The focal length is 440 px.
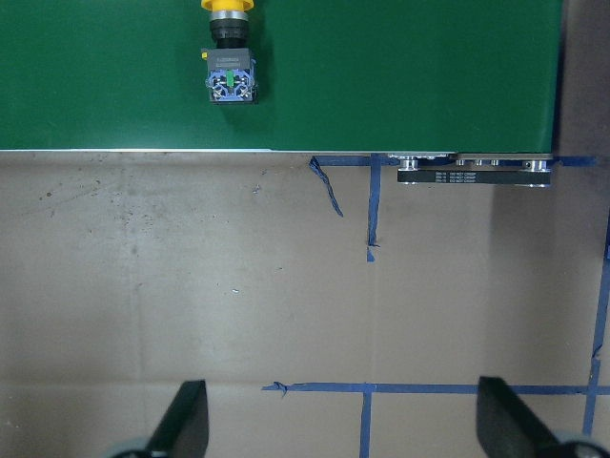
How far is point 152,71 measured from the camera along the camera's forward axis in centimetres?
36.1

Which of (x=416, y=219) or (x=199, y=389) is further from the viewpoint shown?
(x=416, y=219)

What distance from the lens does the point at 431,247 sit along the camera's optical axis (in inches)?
17.64

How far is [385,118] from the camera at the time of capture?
14.20 inches

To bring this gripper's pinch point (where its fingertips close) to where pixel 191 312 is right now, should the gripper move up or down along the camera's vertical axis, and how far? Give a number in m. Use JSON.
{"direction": "down", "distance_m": 0.030}

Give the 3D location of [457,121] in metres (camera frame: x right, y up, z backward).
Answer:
(0.122, 0.087, -0.360)

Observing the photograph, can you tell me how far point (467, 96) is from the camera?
35.7cm

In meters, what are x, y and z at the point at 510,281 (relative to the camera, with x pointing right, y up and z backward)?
(0.207, -0.054, -0.452)

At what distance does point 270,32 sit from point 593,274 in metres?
0.390

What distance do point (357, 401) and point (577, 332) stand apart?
0.785 ft

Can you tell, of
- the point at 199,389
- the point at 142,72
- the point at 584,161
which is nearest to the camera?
the point at 199,389

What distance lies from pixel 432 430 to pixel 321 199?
278mm

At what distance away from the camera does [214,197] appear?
1.462ft

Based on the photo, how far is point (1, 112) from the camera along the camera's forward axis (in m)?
0.368

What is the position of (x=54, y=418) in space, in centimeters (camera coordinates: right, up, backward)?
(-28.0, -21.0, -48.9)

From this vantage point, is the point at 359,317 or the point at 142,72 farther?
the point at 359,317

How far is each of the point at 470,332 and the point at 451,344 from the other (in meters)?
0.023

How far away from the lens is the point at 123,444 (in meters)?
0.492

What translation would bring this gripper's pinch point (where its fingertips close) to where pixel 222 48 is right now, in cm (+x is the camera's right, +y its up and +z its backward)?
(-7.5, 19.3, -17.2)

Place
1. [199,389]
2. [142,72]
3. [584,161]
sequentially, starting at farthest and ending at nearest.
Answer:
[584,161] > [142,72] > [199,389]

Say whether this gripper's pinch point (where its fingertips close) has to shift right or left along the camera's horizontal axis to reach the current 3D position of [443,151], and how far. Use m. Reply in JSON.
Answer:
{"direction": "right", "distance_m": 0.100}

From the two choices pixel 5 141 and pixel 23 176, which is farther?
pixel 23 176

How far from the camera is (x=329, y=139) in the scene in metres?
0.364

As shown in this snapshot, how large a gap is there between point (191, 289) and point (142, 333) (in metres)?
0.073

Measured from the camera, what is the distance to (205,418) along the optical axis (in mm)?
145

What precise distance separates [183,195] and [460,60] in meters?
0.282

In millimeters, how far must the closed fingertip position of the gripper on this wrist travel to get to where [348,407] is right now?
347
